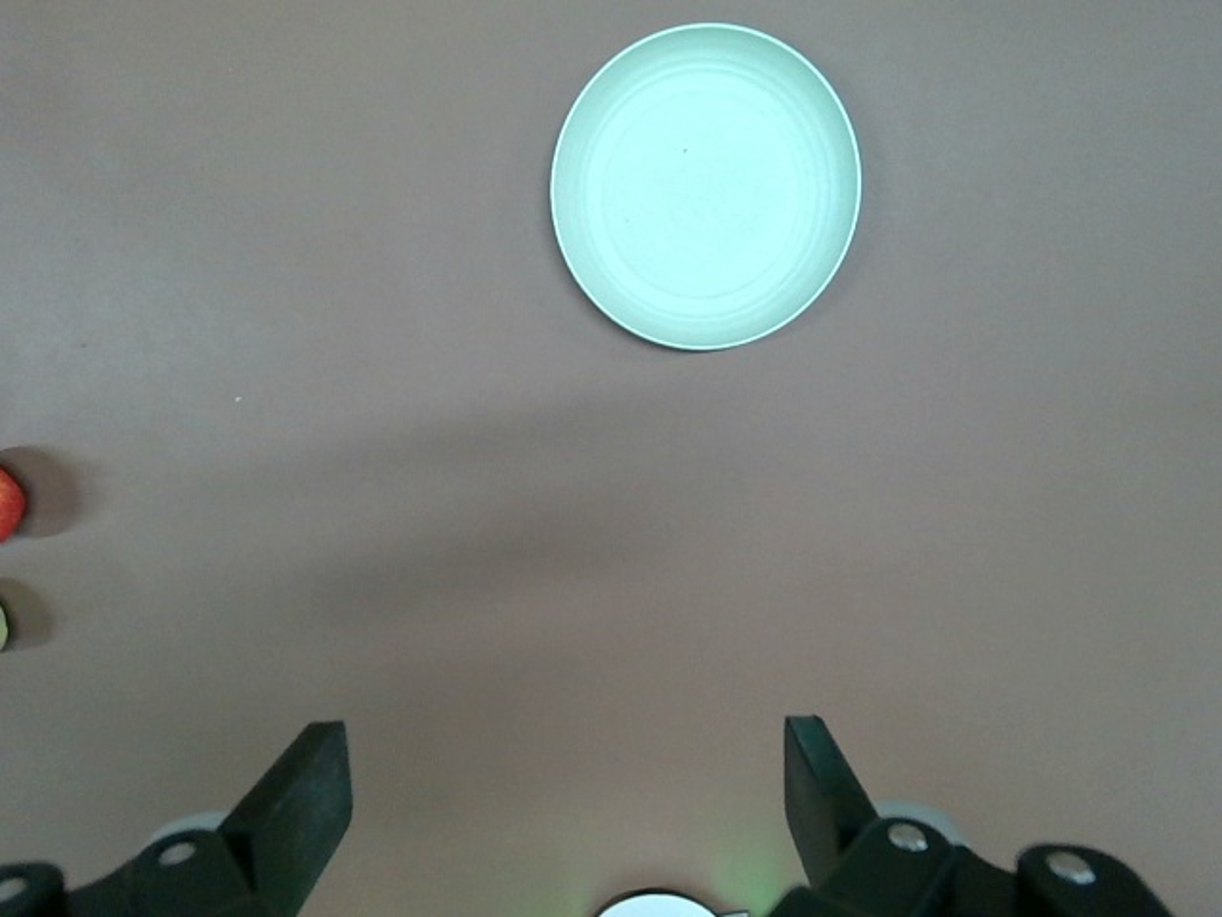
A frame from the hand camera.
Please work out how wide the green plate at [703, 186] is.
about 22.8 centimeters
